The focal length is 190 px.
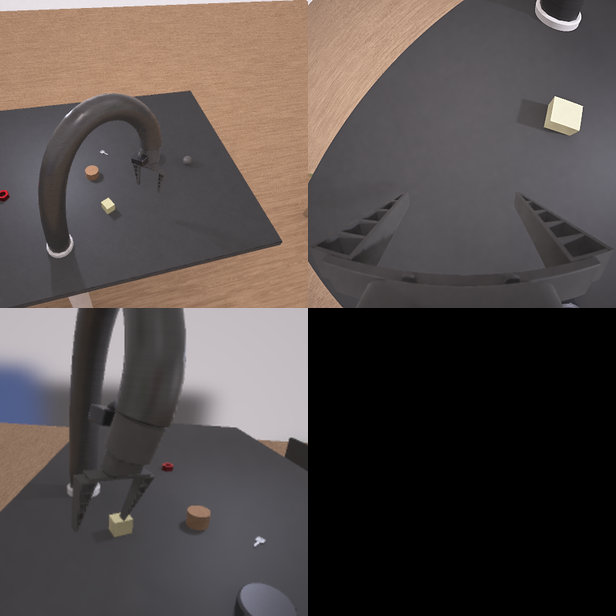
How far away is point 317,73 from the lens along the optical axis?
1.46m

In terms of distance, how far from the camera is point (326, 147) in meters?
1.32

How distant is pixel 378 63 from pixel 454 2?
82.6 centimetres

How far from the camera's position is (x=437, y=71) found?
0.941 ft

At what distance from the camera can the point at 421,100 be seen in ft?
0.94

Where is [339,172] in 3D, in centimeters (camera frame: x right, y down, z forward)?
(-23.4, 3.5, 30.6)

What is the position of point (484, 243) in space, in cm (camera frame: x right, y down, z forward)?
(3.3, 12.9, 24.9)

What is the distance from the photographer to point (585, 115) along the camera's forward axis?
238 millimetres

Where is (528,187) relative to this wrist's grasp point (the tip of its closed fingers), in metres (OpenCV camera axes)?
(0.093, 0.010, 0.101)

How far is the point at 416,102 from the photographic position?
0.29m

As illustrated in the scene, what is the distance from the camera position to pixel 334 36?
1.49 metres

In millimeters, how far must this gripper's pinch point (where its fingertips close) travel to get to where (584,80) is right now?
270

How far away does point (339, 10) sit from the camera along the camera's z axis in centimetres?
157.1

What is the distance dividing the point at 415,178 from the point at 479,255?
0.498ft

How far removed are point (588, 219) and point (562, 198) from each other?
5.8 centimetres

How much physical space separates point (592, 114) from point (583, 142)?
0.05 meters

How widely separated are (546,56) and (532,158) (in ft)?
0.56

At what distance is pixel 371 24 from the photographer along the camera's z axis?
4.531 ft

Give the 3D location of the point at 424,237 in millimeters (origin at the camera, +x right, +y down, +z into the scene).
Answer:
(-57, 128, 265)

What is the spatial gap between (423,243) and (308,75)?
92.12 inches
